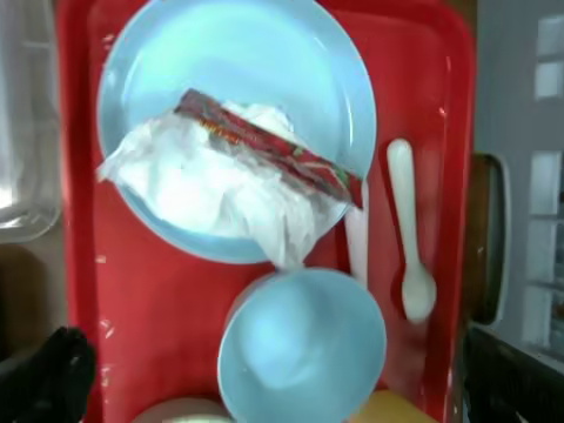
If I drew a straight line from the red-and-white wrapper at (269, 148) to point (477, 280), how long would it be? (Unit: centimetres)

24

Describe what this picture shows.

A red tray seen from above holds a light blue plate with a crumpled white napkin and a red wrapper on it, a light blue cup or bowl, and white utensils, with dark gripper fingers at the lower corners.

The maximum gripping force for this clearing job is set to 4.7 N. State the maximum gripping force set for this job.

The maximum gripping force is 4.7 N.

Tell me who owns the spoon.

I can't tell who owns the spoon from a photo.

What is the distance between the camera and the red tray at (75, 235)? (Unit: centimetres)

24

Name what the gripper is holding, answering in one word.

Nothing

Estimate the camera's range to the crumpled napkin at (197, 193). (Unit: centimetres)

23

